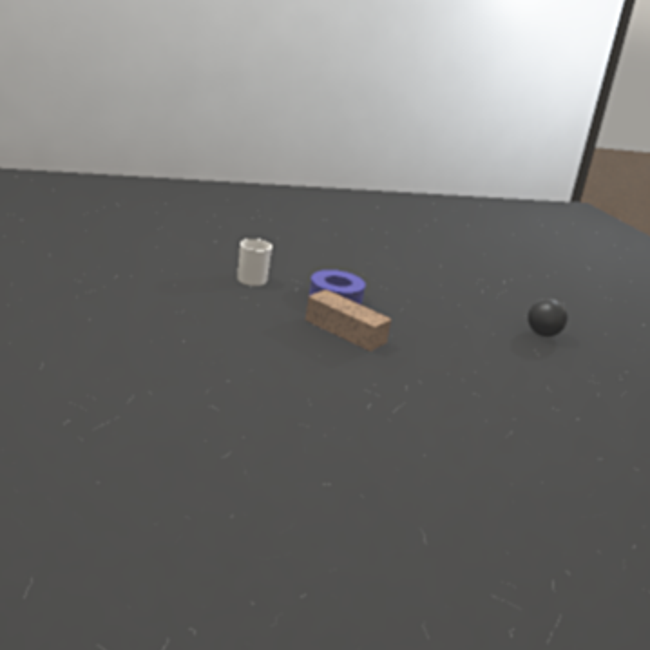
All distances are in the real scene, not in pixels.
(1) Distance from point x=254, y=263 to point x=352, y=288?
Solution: 11.1 cm
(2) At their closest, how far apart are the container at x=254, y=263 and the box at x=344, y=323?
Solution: 8.9 cm
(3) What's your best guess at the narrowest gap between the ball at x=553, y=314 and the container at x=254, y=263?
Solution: 29.4 cm
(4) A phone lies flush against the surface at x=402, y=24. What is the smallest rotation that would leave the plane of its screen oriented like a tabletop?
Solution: 90°
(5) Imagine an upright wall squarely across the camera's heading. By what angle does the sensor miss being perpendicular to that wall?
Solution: 65°
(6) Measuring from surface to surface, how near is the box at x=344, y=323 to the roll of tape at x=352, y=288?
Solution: 2.3 cm
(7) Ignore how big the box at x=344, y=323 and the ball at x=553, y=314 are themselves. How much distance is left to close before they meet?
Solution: 17.4 cm
